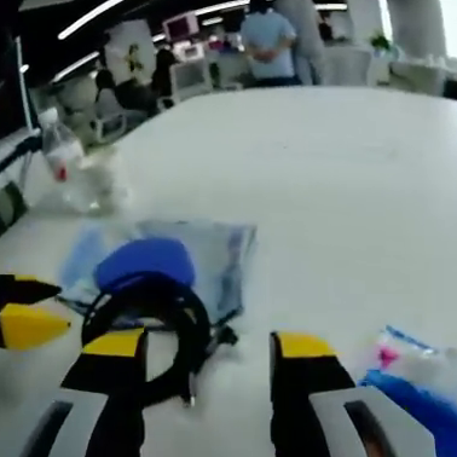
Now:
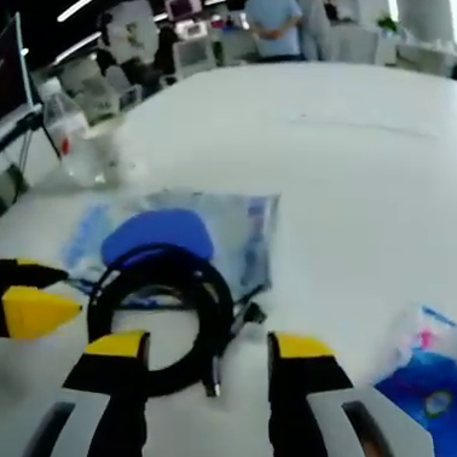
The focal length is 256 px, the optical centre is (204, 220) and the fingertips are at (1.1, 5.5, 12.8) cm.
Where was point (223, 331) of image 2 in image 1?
[199, 350]
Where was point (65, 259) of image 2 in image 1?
[61, 279]
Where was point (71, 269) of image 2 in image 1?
[67, 289]
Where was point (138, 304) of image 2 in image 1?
[126, 324]
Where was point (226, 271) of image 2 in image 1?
[205, 296]
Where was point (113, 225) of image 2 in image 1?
[105, 251]
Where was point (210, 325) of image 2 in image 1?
[189, 345]
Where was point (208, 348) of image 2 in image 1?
[186, 365]
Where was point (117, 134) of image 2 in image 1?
[111, 163]
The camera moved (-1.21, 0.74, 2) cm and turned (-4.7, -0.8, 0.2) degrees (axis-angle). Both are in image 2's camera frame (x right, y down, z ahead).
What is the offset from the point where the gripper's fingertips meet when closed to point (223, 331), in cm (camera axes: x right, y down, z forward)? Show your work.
Match in image 1: (199, 350)
Lens distortion: too large to triangulate
Depth ≈ 13.9 cm
Right of the camera ≈ 1.1 cm
Down from the camera ≈ 6.4 cm
From the fingertips = (right, down, depth) − fingertips = (1.1, 6.4, 13.9) − (1.1, 5.5, 12.8) = (0.0, 0.9, 1.1) cm
Is that point where the fingertips would close? maybe
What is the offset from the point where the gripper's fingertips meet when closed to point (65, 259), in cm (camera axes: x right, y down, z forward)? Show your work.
Match in image 1: (61, 279)
Lens distortion: too large to triangulate
Depth ≈ 23.4 cm
Right of the camera ≈ -14.3 cm
Down from the camera ≈ 4.0 cm
From the fingertips = (right, down, depth) − fingertips = (-14.3, 4.0, 23.4) − (1.1, 5.5, 12.8) = (-15.4, -1.5, 10.6) cm
Is that point where the fingertips would close? no
